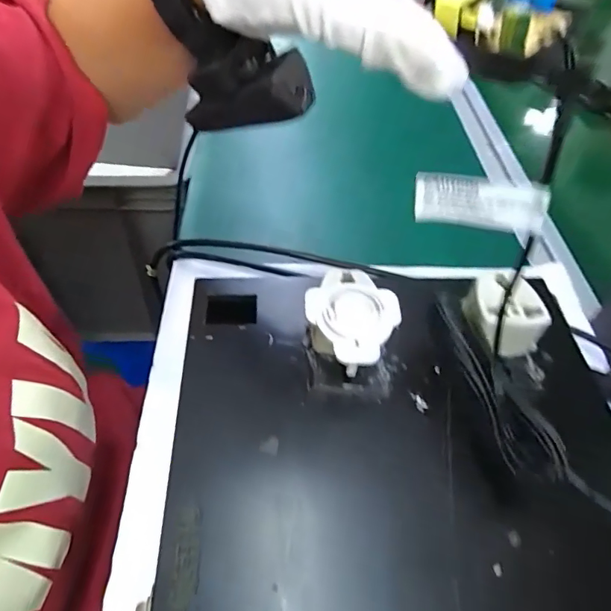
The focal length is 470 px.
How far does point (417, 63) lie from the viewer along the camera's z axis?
16.0 centimetres

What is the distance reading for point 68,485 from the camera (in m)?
0.236

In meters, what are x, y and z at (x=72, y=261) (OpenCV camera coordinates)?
(-0.296, -0.057, 0.583)

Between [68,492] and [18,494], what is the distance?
3.2cm

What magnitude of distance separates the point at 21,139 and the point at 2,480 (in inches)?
7.73

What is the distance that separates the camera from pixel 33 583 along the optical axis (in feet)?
0.745

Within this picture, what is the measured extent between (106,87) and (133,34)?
0.049 metres

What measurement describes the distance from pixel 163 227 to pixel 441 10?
0.398m

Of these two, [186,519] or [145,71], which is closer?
[186,519]

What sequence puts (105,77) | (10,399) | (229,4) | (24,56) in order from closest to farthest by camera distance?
(229,4), (10,399), (24,56), (105,77)

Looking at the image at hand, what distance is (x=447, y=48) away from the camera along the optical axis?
15.3cm

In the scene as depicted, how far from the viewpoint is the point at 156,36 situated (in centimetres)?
23.9

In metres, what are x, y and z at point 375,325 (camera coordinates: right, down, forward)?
(0.034, 0.009, 0.236)

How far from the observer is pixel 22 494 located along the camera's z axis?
207 mm

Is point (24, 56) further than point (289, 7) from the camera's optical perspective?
Yes

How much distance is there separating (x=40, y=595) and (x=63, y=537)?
0.084 ft

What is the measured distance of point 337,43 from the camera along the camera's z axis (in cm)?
16.5

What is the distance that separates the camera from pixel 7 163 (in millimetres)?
279

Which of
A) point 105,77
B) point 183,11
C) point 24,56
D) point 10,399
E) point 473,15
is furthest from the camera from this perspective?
point 105,77

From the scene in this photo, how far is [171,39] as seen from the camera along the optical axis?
23.8 centimetres

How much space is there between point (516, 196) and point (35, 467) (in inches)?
9.18

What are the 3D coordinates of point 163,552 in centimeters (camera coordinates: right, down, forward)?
(-6.1, 10.4, 20.8)

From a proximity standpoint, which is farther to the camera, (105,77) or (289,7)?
(105,77)
